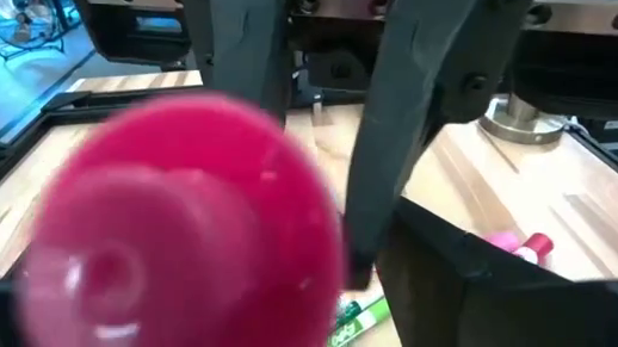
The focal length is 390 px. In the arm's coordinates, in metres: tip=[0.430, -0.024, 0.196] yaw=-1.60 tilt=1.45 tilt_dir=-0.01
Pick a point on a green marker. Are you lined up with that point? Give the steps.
Green marker: pixel (376, 315)
Spot straight below the gripper: (317, 203)
Gap right in the picture ≈ 0.038 m
Gap up in the picture ≈ 0.108 m (as if seen from straight overhead; perspective puts the point's pixel below the landing spot)
Picture right, in the arm's axes = (cos(yaw), sin(yaw)) = (cos(-1.60), sin(-1.60)) = (-0.029, -1.000)
Picture up, in the arm's axes = (-sin(yaw), cos(yaw)) = (1.000, -0.029)
Move = gap right × picture right + gap up × picture up = 0.038 × (-0.029, -1.000) + 0.108 × (1.000, -0.029) = (0.107, -0.041) m
New position = tip + move = (0.430, -0.024) + (0.107, -0.041) = (0.537, -0.065) m
Length of the move = √(0.107² + (-0.041)²) = 0.115 m
Lined up (within 0.02 m)? 0.115 ≥ 0.02, so no
